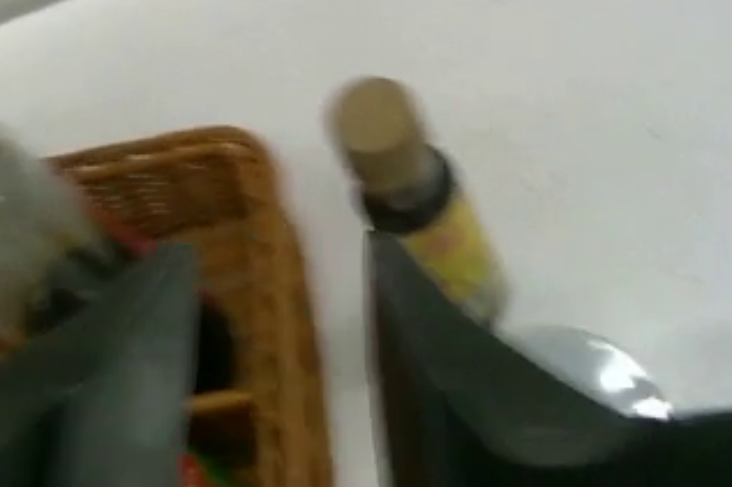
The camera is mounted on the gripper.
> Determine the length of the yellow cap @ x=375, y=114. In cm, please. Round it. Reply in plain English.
The length of the yellow cap @ x=375, y=114 is about 4 cm.
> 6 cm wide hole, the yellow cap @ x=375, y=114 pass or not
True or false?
true
